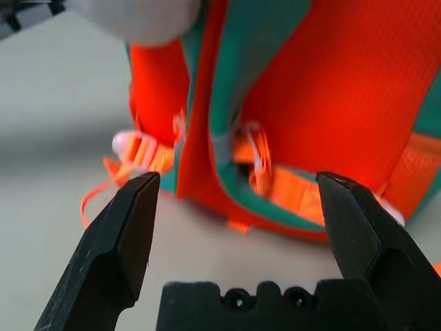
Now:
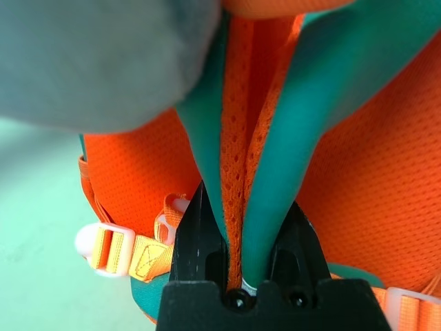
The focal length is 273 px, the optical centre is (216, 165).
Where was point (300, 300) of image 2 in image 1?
on the gripper
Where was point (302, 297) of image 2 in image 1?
on the gripper
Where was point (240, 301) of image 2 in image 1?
on the gripper
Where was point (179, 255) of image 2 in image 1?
on the gripper
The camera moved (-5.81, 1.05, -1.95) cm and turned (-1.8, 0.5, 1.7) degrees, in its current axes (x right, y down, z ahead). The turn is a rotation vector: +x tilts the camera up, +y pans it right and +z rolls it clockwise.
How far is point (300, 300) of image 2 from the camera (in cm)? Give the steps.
In image 1: it moves with the camera, so can't triangulate
Estimated depth ≈ 6.6 cm
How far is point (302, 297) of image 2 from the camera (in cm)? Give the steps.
In image 1: it moves with the camera, so can't triangulate
Estimated depth ≈ 6.5 cm
